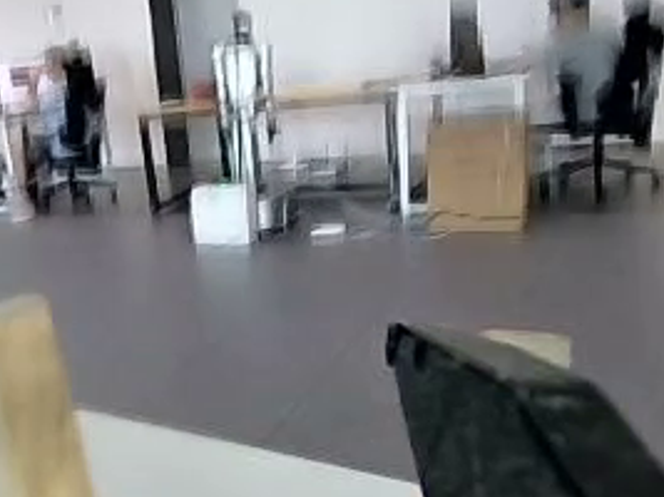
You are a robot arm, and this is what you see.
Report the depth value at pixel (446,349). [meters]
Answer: 0.089 meters
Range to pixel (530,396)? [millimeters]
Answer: 73 millimeters
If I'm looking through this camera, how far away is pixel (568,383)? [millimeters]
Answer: 76 millimeters
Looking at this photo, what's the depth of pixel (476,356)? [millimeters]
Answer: 84 millimeters
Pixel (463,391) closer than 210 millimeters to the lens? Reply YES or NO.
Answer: YES
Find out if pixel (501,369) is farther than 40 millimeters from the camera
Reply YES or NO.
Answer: YES
